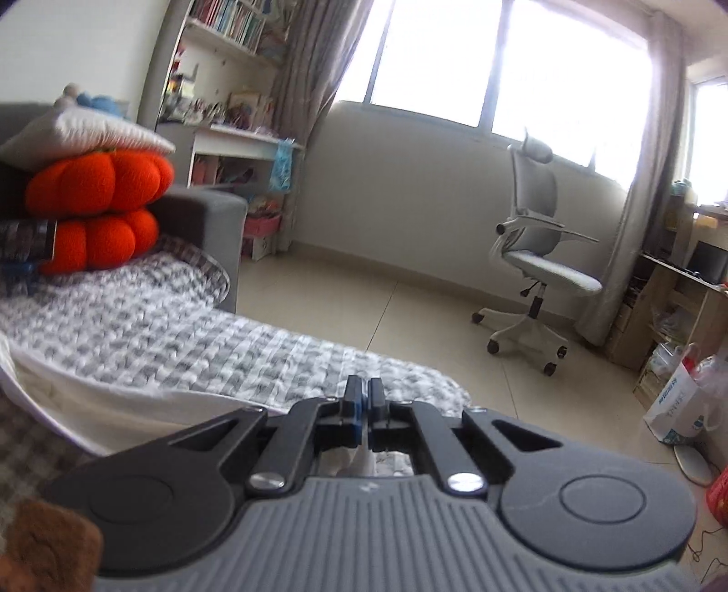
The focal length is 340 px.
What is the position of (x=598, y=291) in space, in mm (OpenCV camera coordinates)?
(1097, -51, 1320)

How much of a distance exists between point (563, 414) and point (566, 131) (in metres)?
1.75

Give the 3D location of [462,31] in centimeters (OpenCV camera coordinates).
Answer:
(64.0, -179.6, 163.2)

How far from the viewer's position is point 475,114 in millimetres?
1815

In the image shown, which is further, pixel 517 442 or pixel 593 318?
pixel 593 318

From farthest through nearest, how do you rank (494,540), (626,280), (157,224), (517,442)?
(626,280) → (157,224) → (517,442) → (494,540)

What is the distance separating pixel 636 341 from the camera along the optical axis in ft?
5.24

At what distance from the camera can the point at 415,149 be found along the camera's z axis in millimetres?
1935

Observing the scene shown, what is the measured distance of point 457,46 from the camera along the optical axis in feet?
5.51

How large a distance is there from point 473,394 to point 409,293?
96.2cm

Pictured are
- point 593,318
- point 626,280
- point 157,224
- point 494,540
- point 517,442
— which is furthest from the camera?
point 593,318

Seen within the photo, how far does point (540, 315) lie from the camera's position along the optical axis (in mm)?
2049

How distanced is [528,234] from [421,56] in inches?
53.89

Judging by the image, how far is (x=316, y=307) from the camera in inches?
62.02

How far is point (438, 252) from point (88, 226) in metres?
1.91

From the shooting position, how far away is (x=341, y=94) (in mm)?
1902

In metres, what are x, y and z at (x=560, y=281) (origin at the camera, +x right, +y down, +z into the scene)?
(0.850, -0.093, 1.303)

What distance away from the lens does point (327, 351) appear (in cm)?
45.0

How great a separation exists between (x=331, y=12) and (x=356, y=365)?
86.51 inches

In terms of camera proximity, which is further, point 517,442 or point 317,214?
point 317,214

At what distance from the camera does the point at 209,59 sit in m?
1.36

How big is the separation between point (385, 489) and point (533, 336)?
1728mm

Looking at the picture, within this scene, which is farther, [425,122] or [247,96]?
[425,122]
